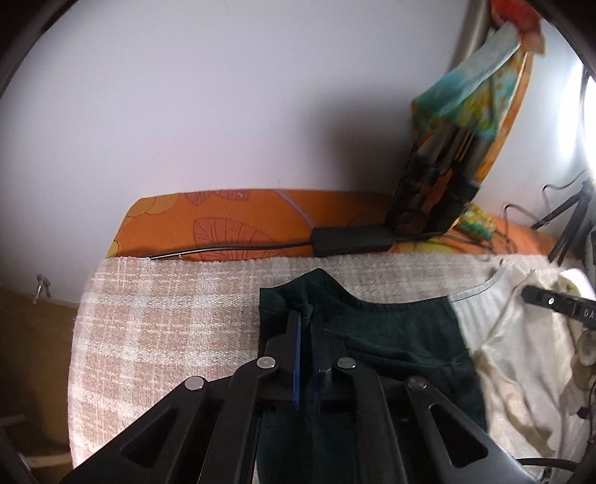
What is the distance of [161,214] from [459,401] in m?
0.274

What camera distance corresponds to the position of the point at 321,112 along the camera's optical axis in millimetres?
154

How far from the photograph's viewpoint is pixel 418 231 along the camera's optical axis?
0.625 feet

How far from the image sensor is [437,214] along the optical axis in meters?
0.182

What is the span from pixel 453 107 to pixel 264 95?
13.1 cm

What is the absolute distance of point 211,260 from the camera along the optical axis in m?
0.151

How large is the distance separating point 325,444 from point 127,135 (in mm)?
269

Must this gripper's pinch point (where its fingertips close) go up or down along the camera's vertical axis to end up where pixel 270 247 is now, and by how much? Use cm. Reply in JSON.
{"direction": "up", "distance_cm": 4.3}

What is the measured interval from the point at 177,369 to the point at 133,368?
0.031 meters

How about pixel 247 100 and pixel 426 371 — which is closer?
pixel 426 371

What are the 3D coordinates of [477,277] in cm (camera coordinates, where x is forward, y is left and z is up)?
(16.9, -17.0, -1.9)

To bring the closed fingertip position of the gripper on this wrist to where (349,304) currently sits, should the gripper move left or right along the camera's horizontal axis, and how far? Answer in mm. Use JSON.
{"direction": "right", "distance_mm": 31}

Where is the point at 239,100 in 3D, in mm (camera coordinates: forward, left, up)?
(140, 46, 121)

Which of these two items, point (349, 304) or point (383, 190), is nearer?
point (349, 304)

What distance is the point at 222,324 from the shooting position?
125mm

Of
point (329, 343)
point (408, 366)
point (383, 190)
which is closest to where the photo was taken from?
point (329, 343)

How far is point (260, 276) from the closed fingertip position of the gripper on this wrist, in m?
0.038

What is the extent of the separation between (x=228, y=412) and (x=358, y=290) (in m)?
0.116

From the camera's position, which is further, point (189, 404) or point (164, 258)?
point (164, 258)

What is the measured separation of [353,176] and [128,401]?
25.5cm

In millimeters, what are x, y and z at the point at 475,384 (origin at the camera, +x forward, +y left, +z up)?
(101, -118, -85)

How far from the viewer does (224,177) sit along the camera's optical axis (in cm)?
19.5

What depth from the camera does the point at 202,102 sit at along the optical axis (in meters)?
0.136

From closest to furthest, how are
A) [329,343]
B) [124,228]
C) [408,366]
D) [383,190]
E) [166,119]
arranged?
[329,343]
[408,366]
[166,119]
[124,228]
[383,190]

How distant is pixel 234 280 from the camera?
0.144 meters

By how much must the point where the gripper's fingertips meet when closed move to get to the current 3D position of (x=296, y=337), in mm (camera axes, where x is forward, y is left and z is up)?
(-37, 1, 1)

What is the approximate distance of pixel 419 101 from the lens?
0.111m
